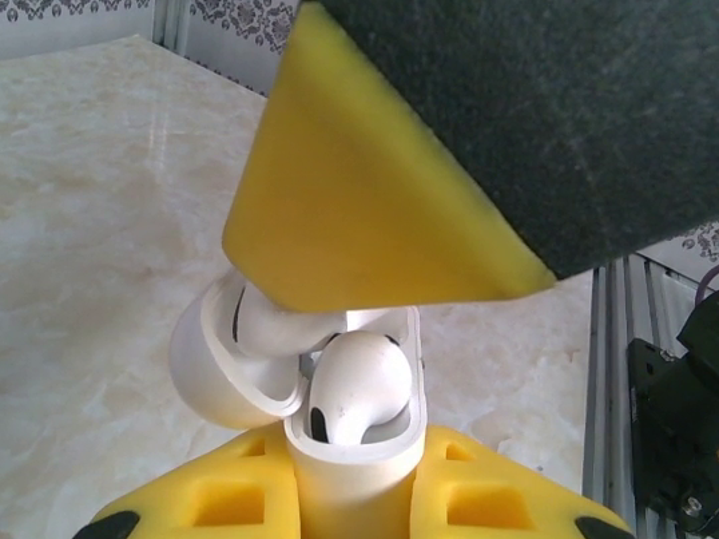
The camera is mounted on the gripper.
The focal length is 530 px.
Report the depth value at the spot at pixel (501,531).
2.4 inches.
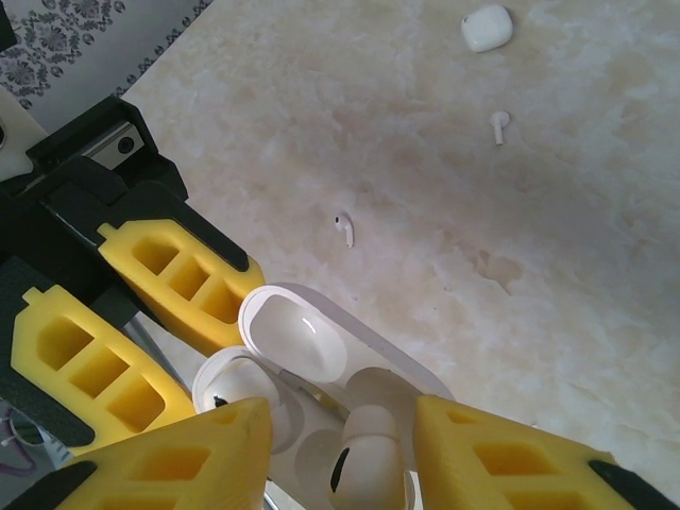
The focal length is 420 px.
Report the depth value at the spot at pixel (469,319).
13.9 inches.
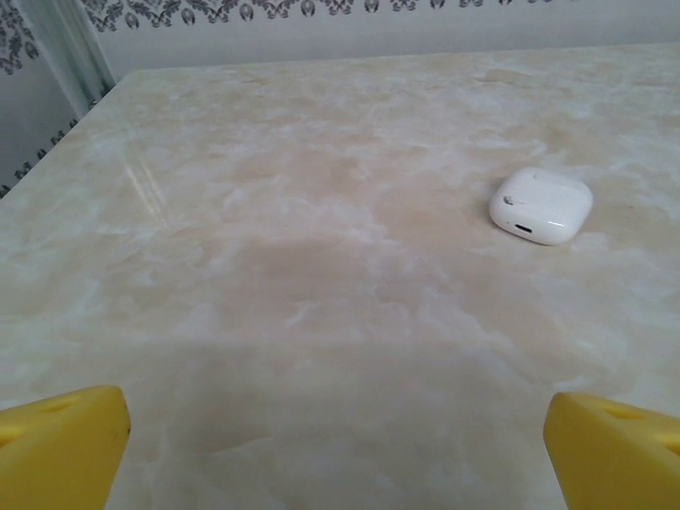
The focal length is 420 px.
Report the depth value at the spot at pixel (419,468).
5.9 inches.
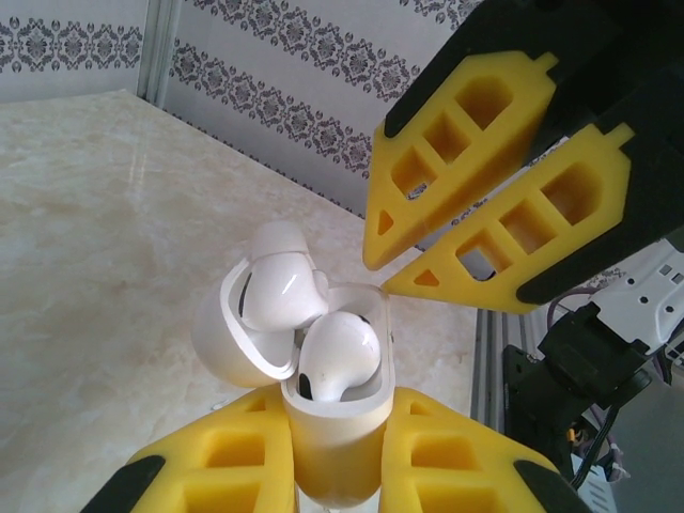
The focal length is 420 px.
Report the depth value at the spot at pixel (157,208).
20.0 inches.
